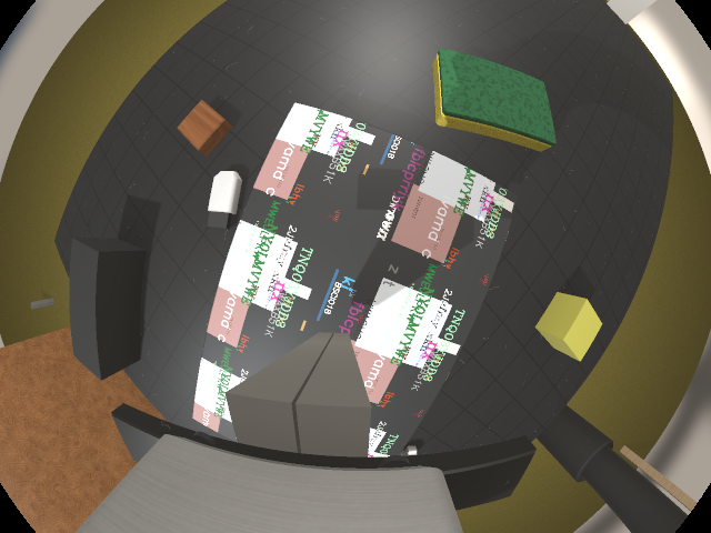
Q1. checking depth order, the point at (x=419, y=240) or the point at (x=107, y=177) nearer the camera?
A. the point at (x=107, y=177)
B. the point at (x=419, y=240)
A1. B

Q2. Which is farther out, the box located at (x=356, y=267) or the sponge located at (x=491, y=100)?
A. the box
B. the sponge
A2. B

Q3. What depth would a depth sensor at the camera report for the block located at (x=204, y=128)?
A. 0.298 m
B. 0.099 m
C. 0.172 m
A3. C

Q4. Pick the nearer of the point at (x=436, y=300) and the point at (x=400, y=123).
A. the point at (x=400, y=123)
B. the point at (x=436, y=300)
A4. B

